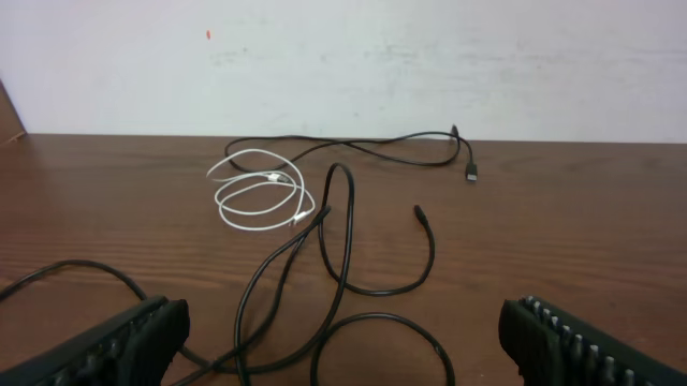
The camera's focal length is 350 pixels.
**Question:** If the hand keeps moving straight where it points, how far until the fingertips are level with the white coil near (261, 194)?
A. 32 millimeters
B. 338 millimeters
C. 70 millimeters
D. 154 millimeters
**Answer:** B.

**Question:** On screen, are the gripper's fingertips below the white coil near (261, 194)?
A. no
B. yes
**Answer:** B.

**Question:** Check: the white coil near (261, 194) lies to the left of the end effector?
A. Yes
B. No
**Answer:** A.

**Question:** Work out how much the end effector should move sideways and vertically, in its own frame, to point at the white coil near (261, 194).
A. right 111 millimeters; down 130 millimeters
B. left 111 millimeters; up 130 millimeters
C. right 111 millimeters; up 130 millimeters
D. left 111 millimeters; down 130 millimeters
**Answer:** D.

